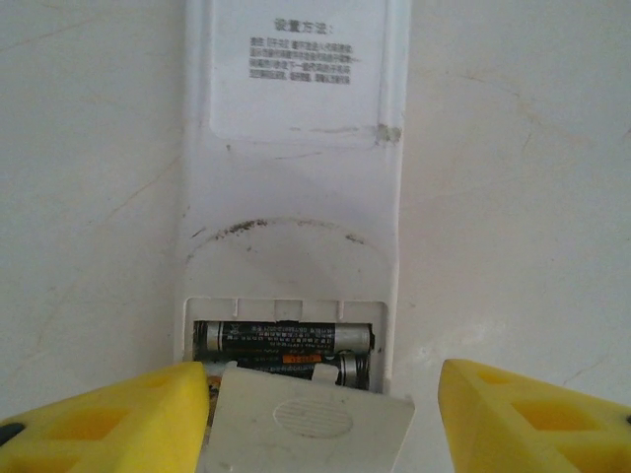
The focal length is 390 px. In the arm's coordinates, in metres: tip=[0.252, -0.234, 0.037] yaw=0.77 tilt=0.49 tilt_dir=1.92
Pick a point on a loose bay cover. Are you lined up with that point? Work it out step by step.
Loose bay cover: pixel (311, 419)
Spot straight below the gripper: (322, 380)
Gap right in the image: about -0.004 m
Gap up in the image: about -0.009 m
Image right, in the arm's axes = (cos(yaw), sin(yaw)) = (cos(0.77), sin(0.77)) = (0.718, 0.696)
Image up, in the arm's axes = (-sin(yaw), cos(yaw)) = (-0.696, 0.718)
Move = gap right * image right + gap up * image up = -0.004 * (0.718, 0.696) + (-0.009) * (-0.696, 0.718) = (0.003, -0.009) m
Goal = tip + move = (0.252, -0.234) + (0.003, -0.009) = (0.255, -0.243) m
Length of the move = sqrt(0.003^2 + (-0.009)^2) = 0.009 m
Lined up (within 0.02 m)? 0.009 < 0.02, so yes
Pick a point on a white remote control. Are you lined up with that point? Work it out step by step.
White remote control: pixel (296, 227)
Spot straight below the gripper: (322, 380)
Gap right in the image: about -0.006 m
Gap up in the image: about 0.037 m
Image right, in the arm's axes = (cos(yaw), sin(yaw)) = (cos(0.77), sin(0.77)) = (0.718, 0.696)
Image up, in the arm's axes = (-sin(yaw), cos(yaw)) = (-0.696, 0.718)
Move = gap right * image right + gap up * image up = -0.006 * (0.718, 0.696) + 0.037 * (-0.696, 0.718) = (-0.030, 0.022) m
Goal = tip + move = (0.252, -0.234) + (-0.030, 0.022) = (0.222, -0.212) m
Length of the move = sqrt((-0.030)^2 + 0.022^2) = 0.037 m
Lined up (within 0.02 m)? 0.037 >= 0.02, so no
